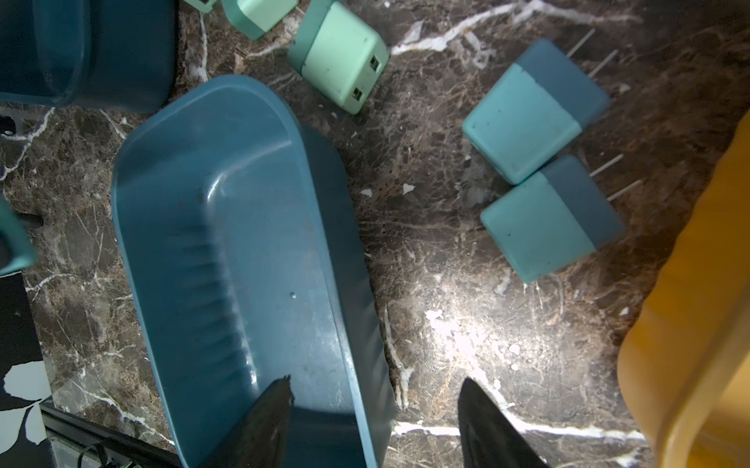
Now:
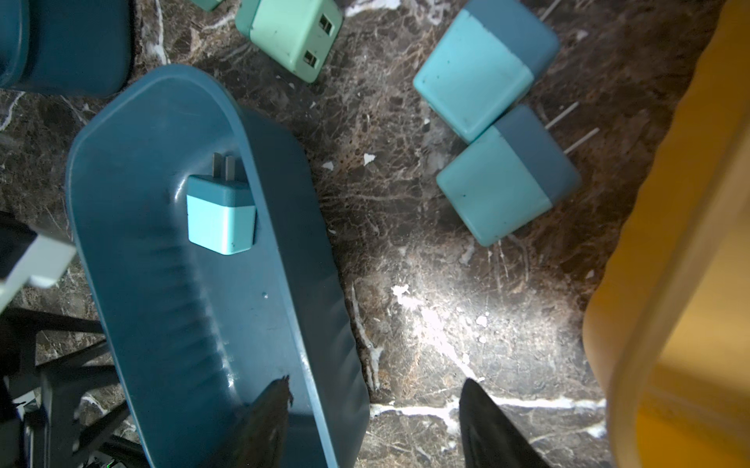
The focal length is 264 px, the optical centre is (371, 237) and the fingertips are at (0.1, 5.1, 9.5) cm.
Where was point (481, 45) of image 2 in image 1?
[533, 98]
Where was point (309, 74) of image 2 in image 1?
[354, 107]
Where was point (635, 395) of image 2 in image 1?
[687, 437]
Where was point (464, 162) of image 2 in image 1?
[510, 203]
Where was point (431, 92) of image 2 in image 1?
[480, 137]
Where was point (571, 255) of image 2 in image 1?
[606, 292]
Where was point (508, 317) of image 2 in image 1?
[541, 347]
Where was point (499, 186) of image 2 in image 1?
[545, 229]
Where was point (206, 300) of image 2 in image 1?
[232, 298]
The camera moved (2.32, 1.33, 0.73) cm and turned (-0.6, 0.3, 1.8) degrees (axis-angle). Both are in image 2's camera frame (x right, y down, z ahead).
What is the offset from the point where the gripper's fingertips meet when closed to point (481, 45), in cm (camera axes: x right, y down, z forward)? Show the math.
Match in image 1: (533, 98)
Lens distortion: small
Corrected for the turn = (533, 98) rotated by (0.6, -0.3, -1.8) degrees = (528, 90)
Disparity in x = 528 - 481 = 47 px
Pixels from centre = 528 - 371 = 157 px
Depth = (focal length * move right - pixels from centre * move ahead) / disparity = (264 * 2.32 - 157 * 0.73) / 47 = (612.48 - 114.61) / 47 = 497.87 / 47 = 10.6 cm
Right of the camera: about 4.5 cm
Down from the camera: about -7.2 cm
Offset = (right, down, depth) - fingertips = (4.5, -7.2, 10.6) - (0.1, 5.1, 9.5) = (4.4, -12.3, 1.1) cm
Is that point where the fingertips would close? no
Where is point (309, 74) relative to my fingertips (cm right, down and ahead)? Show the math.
Match in image 1: (354, 107)
Lens distortion: small
Corrected for the turn = (354, 107) rotated by (0.6, -0.3, -1.8) degrees = (348, 104)
Disparity in x = 348 - 309 = 39 px
Pixels from centre = 348 - 371 = -23 px
Depth = (focal length * move right - pixels from centre * move ahead) / disparity = (264 * 2.32 - (-23) * 0.73) / 39 = (612.48 - (-16.79)) / 39 = 629.27 / 39 = 16.1 cm
Right of the camera: about -3.7 cm
Down from the camera: about -9.3 cm
Offset = (right, down, depth) - fingertips = (-3.7, -9.3, 16.1) - (0.1, 5.1, 9.5) = (-3.8, -14.4, 6.6) cm
Is that point where the fingertips would close? no
